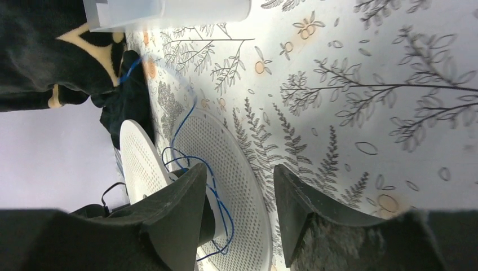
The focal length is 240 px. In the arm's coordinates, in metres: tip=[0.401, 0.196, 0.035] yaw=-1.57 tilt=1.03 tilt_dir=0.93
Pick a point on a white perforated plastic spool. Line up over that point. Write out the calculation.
White perforated plastic spool: at (206, 141)
Where the gripper would land: (276, 156)
Gap right in the image ≈ -0.098 m
Gap up in the image ≈ -0.018 m (as if seen from straight overhead; perspective puts the point's pixel above the landing spot)
Image right, in the arm's axes = (cos(yaw), sin(yaw)) = (cos(-1.57), sin(-1.57)) = (0.001, -1.000)
Image up, in the arm's axes = (-sin(yaw), cos(yaw)) = (1.000, 0.001)
Move = gap right × image right + gap up × image up = -0.098 × (0.001, -1.000) + (-0.018) × (1.000, 0.001) = (-0.018, 0.098) m
New position = tip + move = (0.401, 0.196) + (-0.018, 0.098) = (0.383, 0.294) m
Length of the move = √((-0.018)² + 0.098²) = 0.100 m
Lined up to begin with (within 0.02 m)? 0.100 ≥ 0.02, so no
